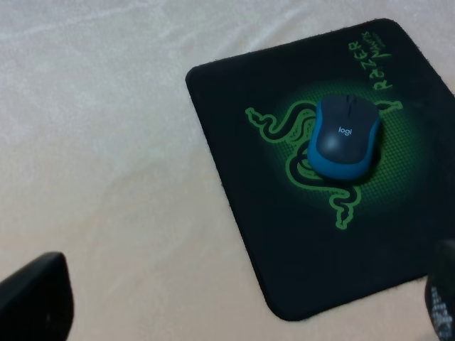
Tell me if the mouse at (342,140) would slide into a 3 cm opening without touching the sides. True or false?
False.
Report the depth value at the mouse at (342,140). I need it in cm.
36.7
